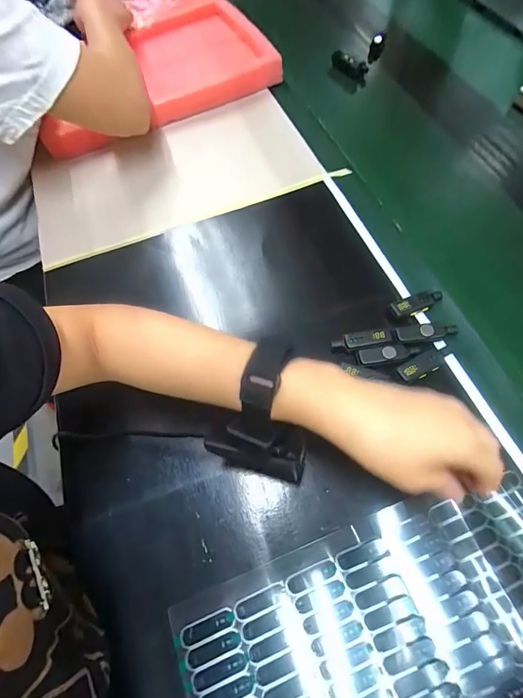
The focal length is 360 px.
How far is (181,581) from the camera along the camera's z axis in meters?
0.27

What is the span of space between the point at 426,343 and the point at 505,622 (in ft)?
0.70

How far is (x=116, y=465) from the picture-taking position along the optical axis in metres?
0.31

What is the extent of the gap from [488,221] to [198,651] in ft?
3.28

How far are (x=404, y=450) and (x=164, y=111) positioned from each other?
567 millimetres

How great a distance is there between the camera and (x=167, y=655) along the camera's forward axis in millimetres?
251

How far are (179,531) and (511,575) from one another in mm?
251

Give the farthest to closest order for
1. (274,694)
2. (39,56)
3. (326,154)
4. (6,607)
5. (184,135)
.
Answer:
(326,154) → (184,135) → (39,56) → (274,694) → (6,607)

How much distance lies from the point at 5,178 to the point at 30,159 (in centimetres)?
4.3

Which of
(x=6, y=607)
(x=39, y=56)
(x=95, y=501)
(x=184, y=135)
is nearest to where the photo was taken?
(x=6, y=607)

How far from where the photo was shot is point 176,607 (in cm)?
26.6

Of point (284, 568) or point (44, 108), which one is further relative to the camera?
point (44, 108)

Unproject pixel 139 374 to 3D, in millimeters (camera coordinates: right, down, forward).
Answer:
(-91, 19, 268)

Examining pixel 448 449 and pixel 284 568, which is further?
pixel 284 568

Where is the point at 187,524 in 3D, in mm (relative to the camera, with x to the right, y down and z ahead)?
(-61, 143, 293)

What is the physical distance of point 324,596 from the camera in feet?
0.86

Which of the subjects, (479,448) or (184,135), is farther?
(184,135)

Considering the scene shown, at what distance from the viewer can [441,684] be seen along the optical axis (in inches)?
9.33

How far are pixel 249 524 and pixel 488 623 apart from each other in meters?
0.18

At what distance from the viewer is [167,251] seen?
42.5 cm

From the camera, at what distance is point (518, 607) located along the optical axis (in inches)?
9.95

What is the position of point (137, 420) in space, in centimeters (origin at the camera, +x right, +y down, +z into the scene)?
(-11.1, 6.4, 32.1)

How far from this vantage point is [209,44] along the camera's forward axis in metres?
0.61
